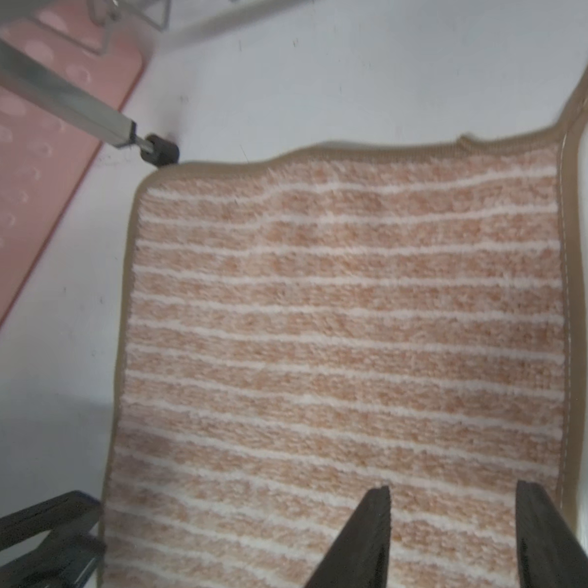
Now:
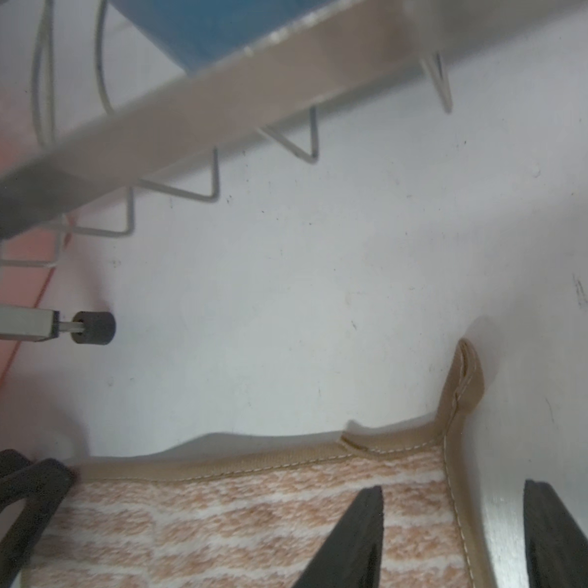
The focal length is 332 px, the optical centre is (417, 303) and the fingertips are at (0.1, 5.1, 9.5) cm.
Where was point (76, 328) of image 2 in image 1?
[147, 146]
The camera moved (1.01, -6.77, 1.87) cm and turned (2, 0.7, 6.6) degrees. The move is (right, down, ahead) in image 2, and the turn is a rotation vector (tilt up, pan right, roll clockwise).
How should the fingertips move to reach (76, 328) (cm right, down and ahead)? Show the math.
In image 1: (147, 146)
Lens distortion: small, but non-square pixels can throw off triangulation
Depth: about 15.8 cm
Right of the camera = (x - centre x) * depth / focal length = (76 - 417) * 15.8 / 332 = -16.2 cm
Down from the camera = (y - centre y) * depth / focal length = (328 - 303) * 15.8 / 332 = 1.2 cm
From the fingertips = (right, down, depth) - fingertips = (-16.2, 1.2, 15.8) - (0.1, 5.1, 9.5) = (-16.3, -3.9, 6.3) cm
Is that point where the fingertips would close? no
